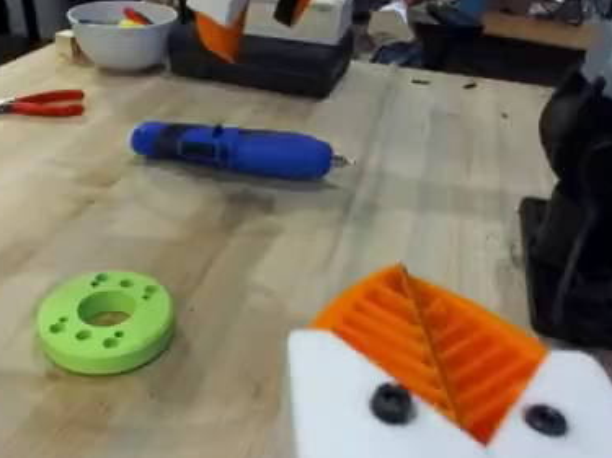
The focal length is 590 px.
Question: Let me check the distance from point column 149, row 23 to point column 364, row 88. Report lengths in centimeters. Number only.
Answer: 32.6

Question: farther from camera: point column 364, row 88 or point column 23, row 237?
Answer: point column 364, row 88

Question: Give me the range from the camera to point column 149, row 23. Report lengths in centimeters. Number only.
Answer: 86.4

Question: Judging from the image, how far is point column 322, row 33 from point column 23, row 237, in centimeters? Number only.
Answer: 49.4

Question: Of the two, point column 322, row 33 and point column 59, row 167, which one is farther back?
Answer: point column 322, row 33

Question: How much distance separates the camera from point column 351, row 123, in centimeters? Number only.
Answer: 75.1

